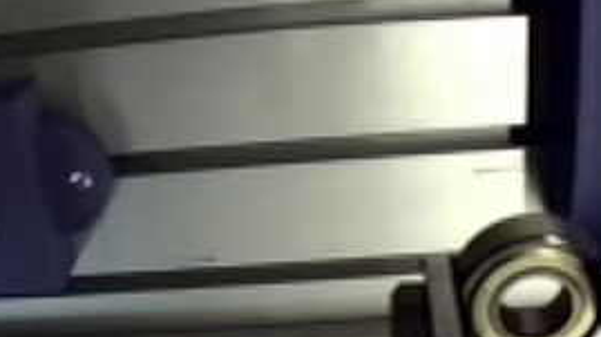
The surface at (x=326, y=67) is 0 cm above the tabletop.
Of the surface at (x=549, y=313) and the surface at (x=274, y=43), the surface at (x=274, y=43) is lower.
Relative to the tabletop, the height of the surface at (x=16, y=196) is 2 cm.
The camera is 29 cm above the tabletop.
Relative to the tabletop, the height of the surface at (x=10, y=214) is 2 cm.
